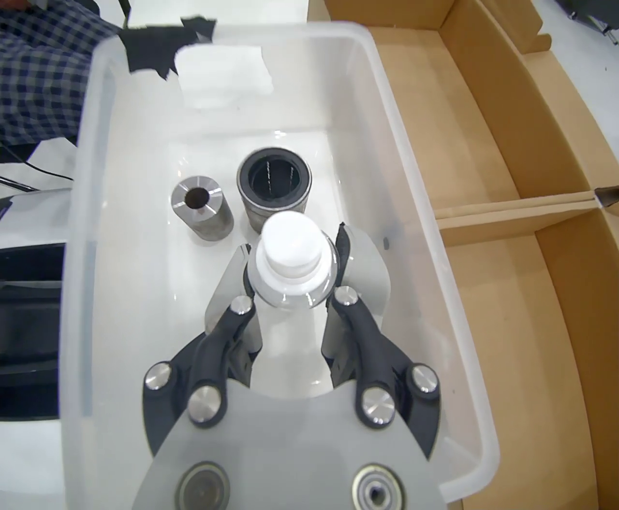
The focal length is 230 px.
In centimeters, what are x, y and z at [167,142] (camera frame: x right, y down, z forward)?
(-13.5, -10.8, 23.2)

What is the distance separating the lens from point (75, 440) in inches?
3.66

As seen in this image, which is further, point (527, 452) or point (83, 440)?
point (527, 452)

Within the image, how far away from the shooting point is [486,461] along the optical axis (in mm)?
99

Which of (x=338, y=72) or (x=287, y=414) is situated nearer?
(x=287, y=414)

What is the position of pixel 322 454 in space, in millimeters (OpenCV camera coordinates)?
(5, 46, 50)

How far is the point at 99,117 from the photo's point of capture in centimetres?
13.5

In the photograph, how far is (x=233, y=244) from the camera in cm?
21.6

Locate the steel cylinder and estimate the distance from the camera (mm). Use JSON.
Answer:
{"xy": [202, 207], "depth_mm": 169}

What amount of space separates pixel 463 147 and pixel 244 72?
254 millimetres

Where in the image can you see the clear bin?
[412, 160]

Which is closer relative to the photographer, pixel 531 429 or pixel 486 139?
pixel 531 429

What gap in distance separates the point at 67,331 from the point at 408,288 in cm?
18.5

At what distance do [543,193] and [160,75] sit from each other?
1.250 feet

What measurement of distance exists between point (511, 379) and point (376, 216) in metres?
0.208

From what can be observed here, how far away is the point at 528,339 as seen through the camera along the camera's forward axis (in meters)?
0.212

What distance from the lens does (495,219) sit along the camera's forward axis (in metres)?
0.167

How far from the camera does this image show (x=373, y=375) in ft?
0.209

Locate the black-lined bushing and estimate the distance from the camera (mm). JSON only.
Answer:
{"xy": [274, 186], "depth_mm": 193}

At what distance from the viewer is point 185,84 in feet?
0.597
